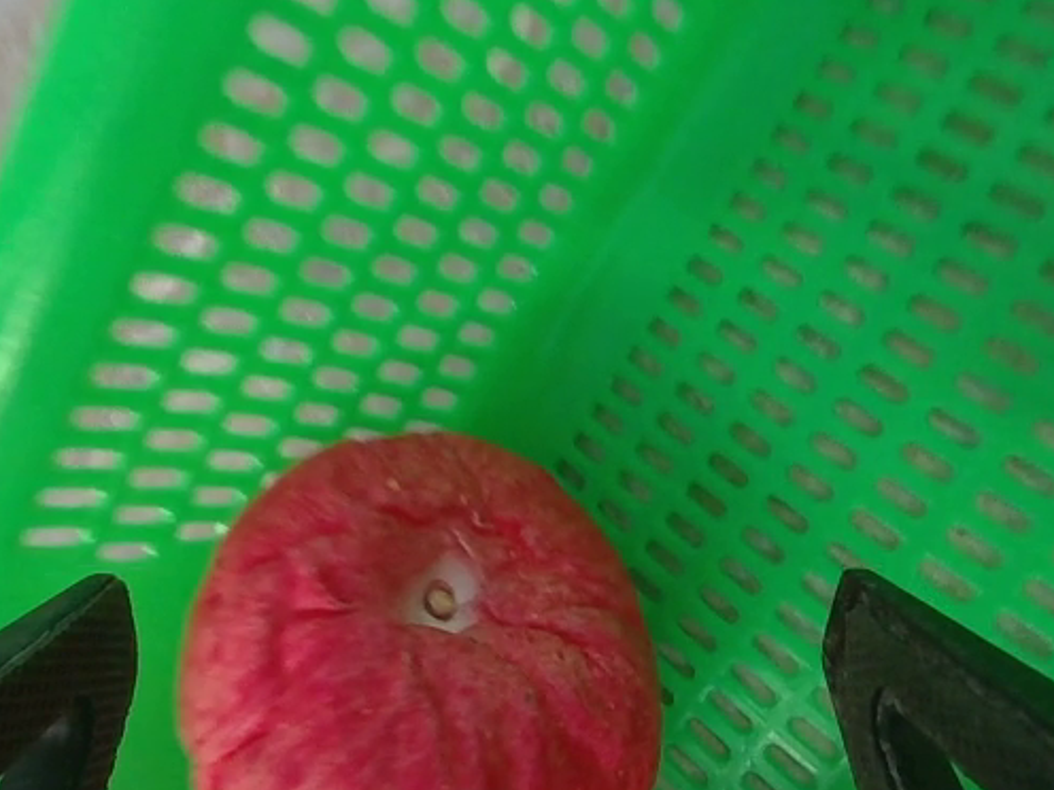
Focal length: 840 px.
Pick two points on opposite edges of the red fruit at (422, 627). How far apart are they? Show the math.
Real size ~ 6.5 cm
Edge pixels: (190, 627), (644, 627)
Size in pixels = 644 - 190 = 454 px
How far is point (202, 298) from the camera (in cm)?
11.4
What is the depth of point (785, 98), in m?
0.141
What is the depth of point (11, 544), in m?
0.114
